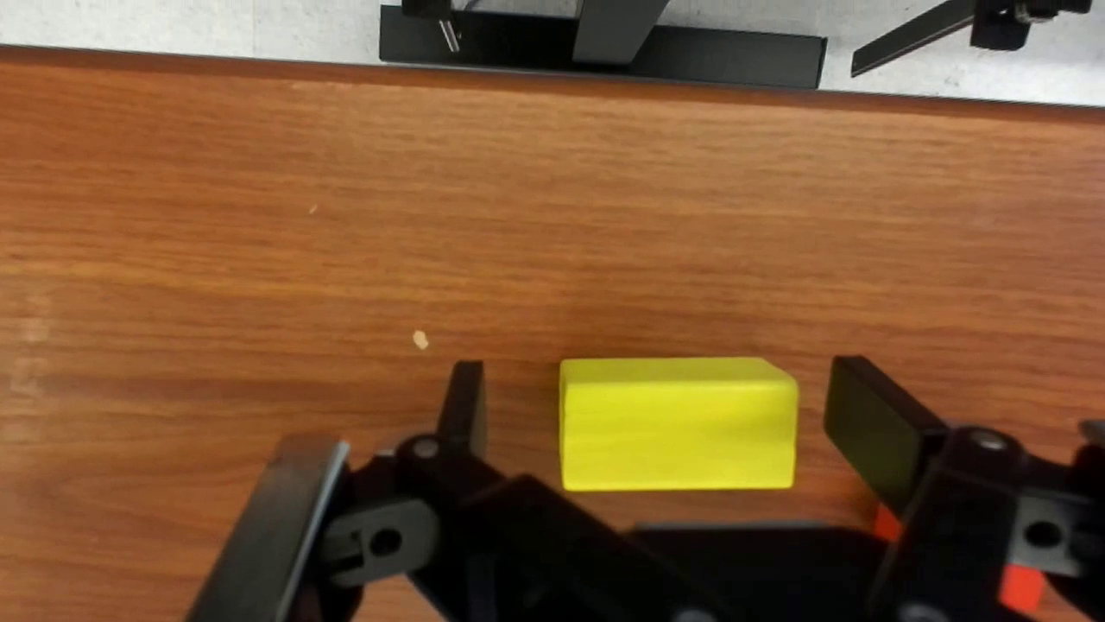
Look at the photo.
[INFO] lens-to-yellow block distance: 6.4 inches.
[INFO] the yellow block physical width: 1.4 inches.
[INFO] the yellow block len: 2.4 inches.
